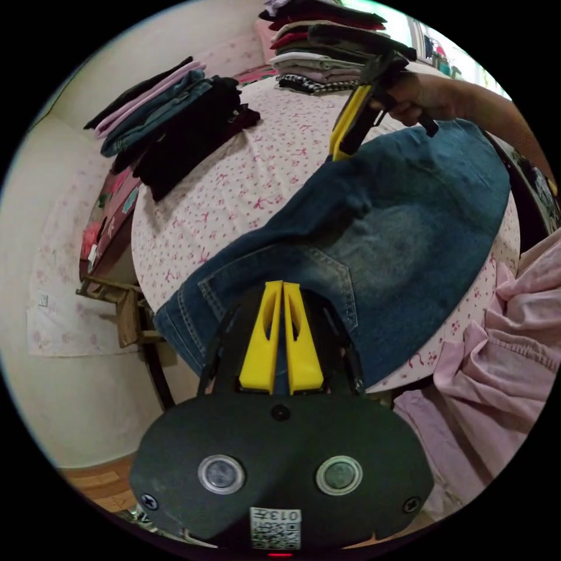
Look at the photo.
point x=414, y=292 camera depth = 0.17m.
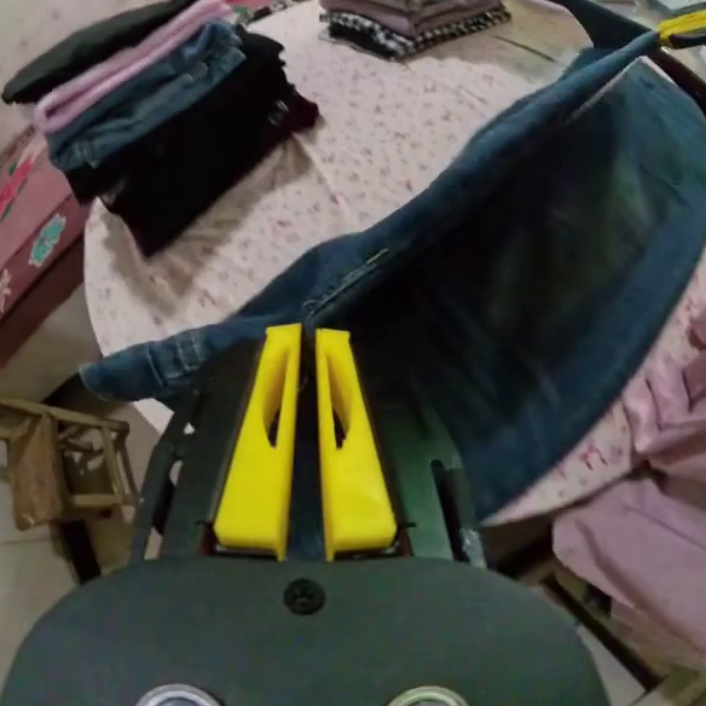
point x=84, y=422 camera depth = 1.06m.
